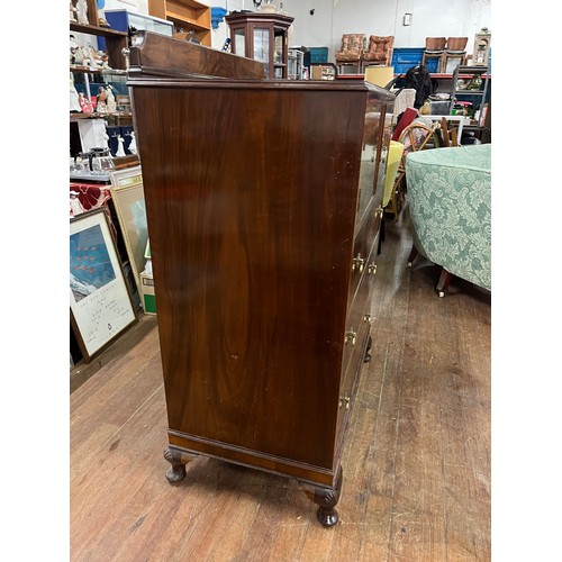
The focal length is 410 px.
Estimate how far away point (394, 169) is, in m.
2.307
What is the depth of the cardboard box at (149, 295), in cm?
233.8
